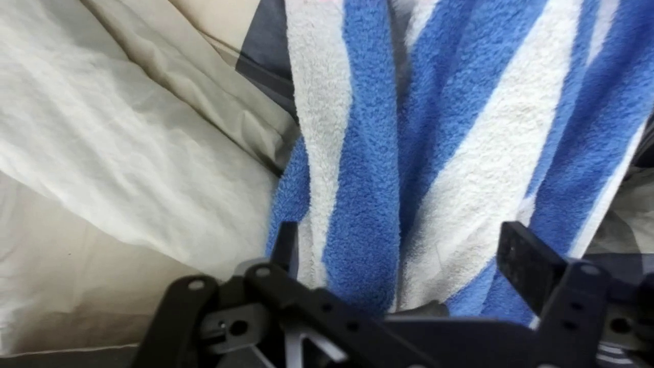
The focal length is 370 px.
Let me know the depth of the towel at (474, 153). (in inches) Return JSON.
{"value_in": 9.2}
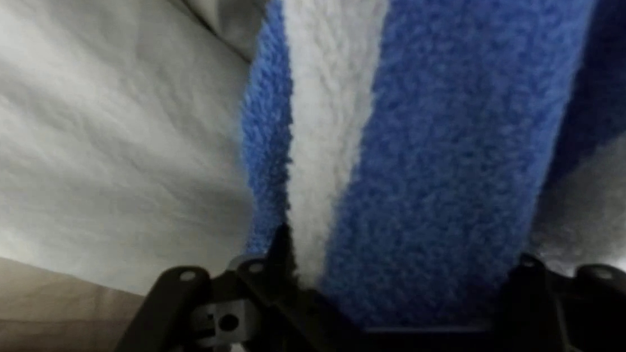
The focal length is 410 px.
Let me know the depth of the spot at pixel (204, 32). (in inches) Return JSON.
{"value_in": 4.6}
